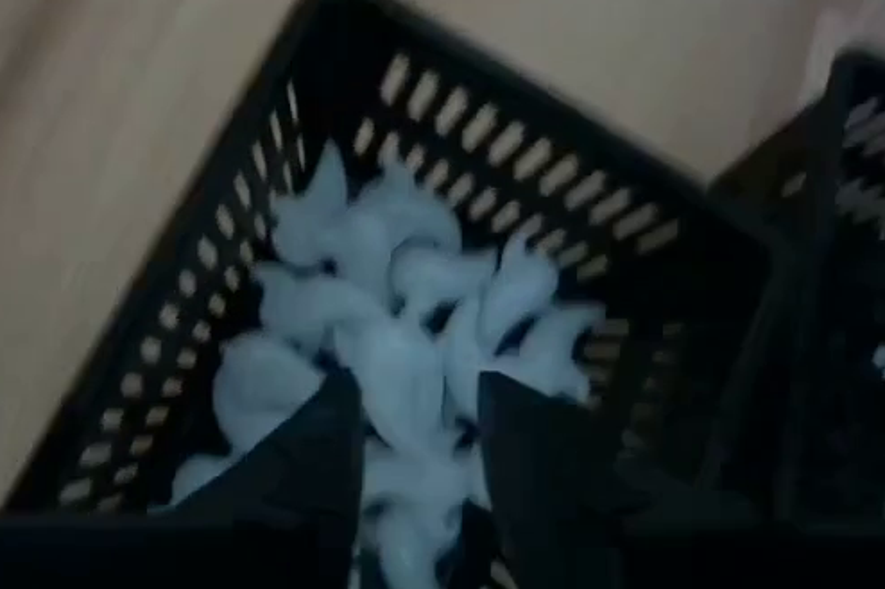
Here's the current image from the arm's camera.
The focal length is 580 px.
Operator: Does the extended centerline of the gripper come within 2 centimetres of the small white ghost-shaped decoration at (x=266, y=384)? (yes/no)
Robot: no
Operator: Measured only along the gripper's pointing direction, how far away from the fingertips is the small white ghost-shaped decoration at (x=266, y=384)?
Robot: about 2.4 centimetres
